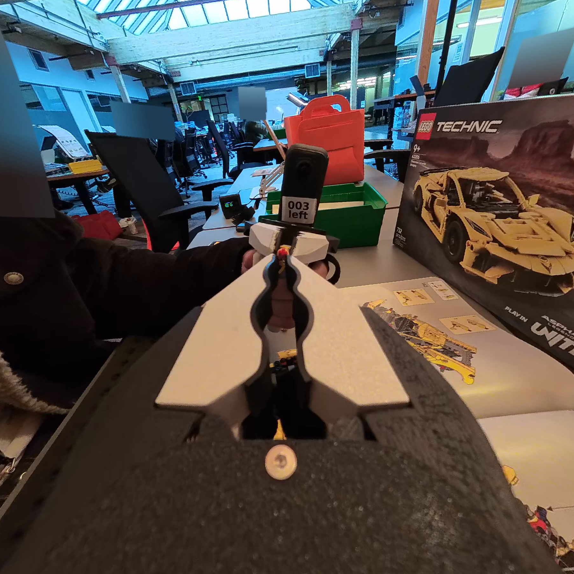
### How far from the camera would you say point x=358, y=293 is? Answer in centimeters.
45.6 cm

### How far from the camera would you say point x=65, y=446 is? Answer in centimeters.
25.7 cm

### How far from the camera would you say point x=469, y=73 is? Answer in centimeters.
105.6 cm

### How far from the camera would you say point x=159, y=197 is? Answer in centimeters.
123.0 cm

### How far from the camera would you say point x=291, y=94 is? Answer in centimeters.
308.5 cm

